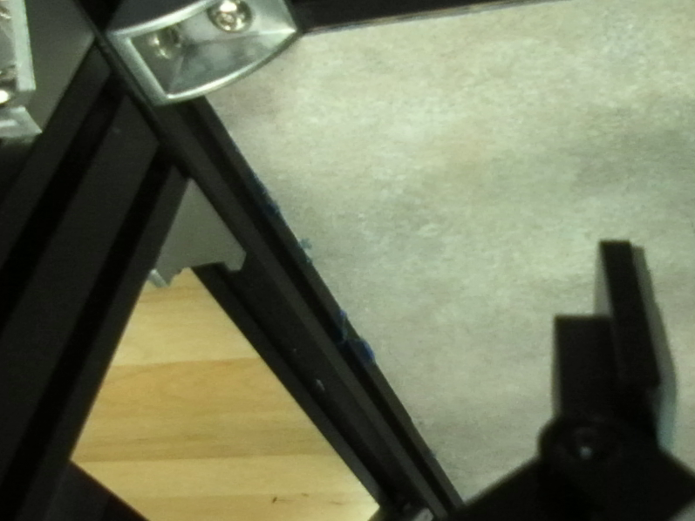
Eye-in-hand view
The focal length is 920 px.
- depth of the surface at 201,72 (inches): 8
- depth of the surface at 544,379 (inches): 12
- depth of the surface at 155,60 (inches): 8
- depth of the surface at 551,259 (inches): 10
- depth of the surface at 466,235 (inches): 10
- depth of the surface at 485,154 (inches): 9
